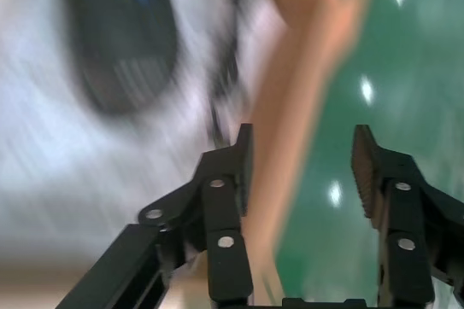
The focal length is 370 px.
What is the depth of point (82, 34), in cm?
18.9
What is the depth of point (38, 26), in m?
0.176
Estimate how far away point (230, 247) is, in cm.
9.1
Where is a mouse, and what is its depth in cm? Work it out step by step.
Pixel: (122, 20)
Edge pixels: (70, 35), (175, 20)
Size in the image = sqrt((175 - 70)^2 + (35 - 20)^2) = 106 px
Physical size: about 5.8 cm
Distance from the camera = focal length * physical size / size in the image = 370 * 5.8 / 106 = 20.2 cm
